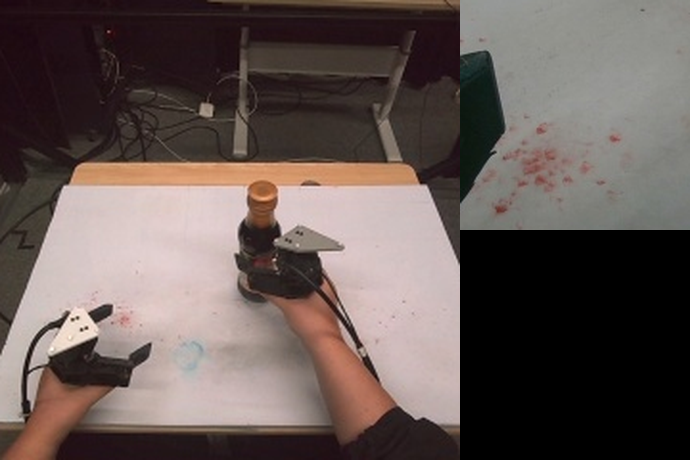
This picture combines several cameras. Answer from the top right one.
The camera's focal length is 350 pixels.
The depth at point (551, 157) is 15 centimeters.
From where the picture was taken, point (556, 197) is about 14 centimeters away.
Comparing how far point (523, 184) and point (521, 43) are from the camera, the farther is point (521, 43).
Along the camera's viewing axis, point (668, 70) is 17 centimeters out.
Point (513, 29) has a depth from the camera of 21 centimeters.
From the viewpoint of this photo, point (682, 16) is 20 centimeters away.
